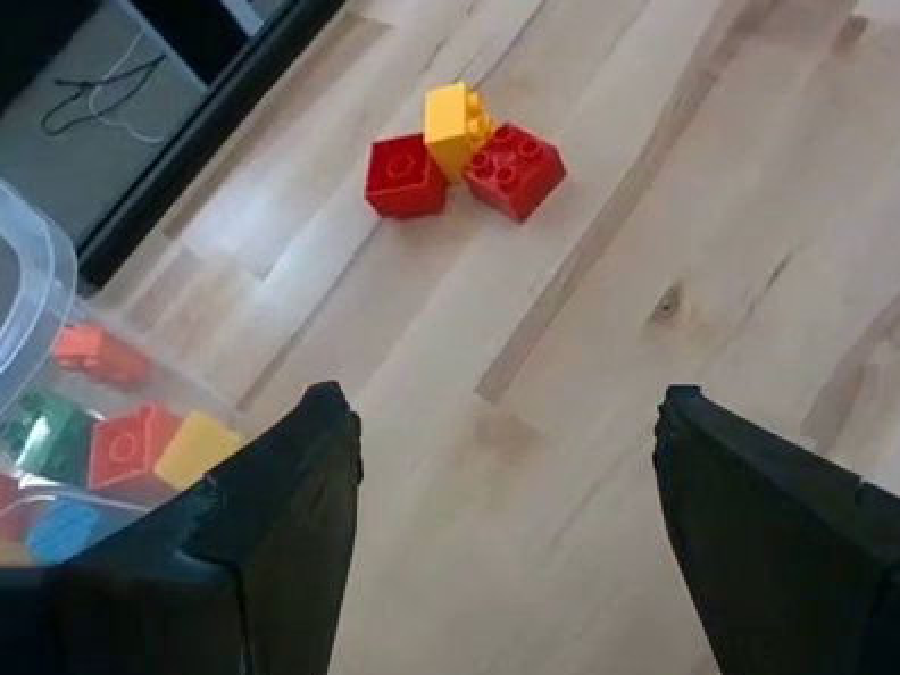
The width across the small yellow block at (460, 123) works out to 3.1 cm.
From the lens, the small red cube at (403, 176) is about 33.6 cm away.
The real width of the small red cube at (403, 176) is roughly 3.6 cm.
